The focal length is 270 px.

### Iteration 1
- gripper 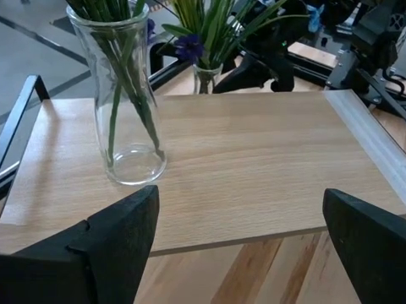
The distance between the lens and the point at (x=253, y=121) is 12.8 in.
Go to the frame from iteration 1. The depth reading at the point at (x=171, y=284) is 13.2 in.

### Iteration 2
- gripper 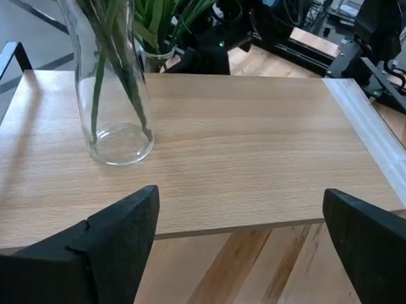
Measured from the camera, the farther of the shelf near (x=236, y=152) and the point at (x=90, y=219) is the shelf near (x=236, y=152).
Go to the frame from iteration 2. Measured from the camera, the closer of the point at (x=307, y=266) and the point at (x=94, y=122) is the point at (x=94, y=122).
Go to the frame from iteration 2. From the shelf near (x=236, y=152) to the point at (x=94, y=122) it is 5.0 in.
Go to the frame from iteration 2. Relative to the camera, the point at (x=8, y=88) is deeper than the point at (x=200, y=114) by 54.8 in.
